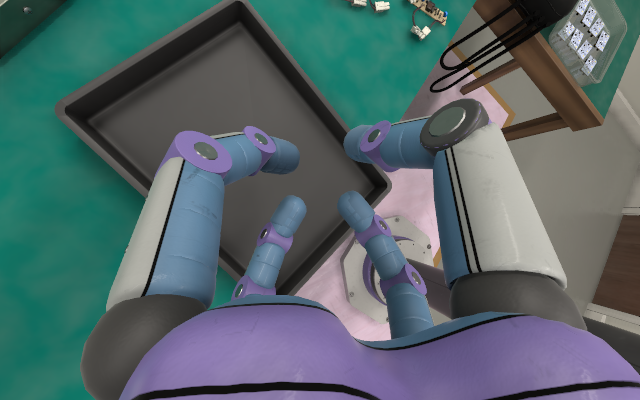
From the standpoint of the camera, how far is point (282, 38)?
1.002ft

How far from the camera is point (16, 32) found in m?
0.221

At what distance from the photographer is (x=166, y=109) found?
26.1 centimetres

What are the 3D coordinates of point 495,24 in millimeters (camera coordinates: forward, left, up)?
(588, -439, 439)

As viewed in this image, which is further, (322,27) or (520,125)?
(520,125)

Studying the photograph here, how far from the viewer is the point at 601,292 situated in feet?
5.640

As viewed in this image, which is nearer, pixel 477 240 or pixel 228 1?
pixel 477 240

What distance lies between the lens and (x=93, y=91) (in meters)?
0.217

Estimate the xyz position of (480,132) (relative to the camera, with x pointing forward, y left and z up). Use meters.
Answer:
(0.073, -0.050, 0.021)

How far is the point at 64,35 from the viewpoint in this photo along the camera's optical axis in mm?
237

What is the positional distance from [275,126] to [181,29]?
0.428ft

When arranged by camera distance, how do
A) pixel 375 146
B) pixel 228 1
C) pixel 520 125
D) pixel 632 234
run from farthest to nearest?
pixel 632 234
pixel 520 125
pixel 228 1
pixel 375 146

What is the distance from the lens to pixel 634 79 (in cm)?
163.5

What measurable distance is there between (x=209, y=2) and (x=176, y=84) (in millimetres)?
110

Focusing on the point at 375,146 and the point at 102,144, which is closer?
the point at 375,146

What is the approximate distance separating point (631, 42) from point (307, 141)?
1.090m

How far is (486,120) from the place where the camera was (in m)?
0.077

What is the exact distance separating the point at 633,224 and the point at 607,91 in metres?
2.022

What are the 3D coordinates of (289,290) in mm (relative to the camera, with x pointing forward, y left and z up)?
(271, 35, -104)

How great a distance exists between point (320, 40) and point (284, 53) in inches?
3.25

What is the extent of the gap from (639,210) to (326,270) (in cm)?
253.4

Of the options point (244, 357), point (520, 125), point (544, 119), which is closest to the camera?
point (244, 357)

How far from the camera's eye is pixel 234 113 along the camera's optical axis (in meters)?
0.283
